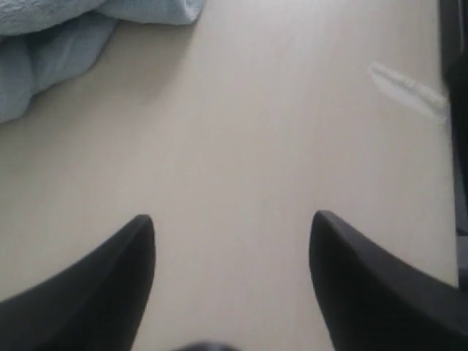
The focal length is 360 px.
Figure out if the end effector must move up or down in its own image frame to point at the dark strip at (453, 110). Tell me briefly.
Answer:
Direction: up.
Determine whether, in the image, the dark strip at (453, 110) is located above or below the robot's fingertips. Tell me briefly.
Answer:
In the image, the dark strip at (453, 110) is above the robot's fingertips.
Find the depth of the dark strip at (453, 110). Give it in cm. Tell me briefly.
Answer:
24.6 centimetres, roughly.
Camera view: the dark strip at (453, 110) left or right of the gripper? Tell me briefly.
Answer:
From what I can see, right.
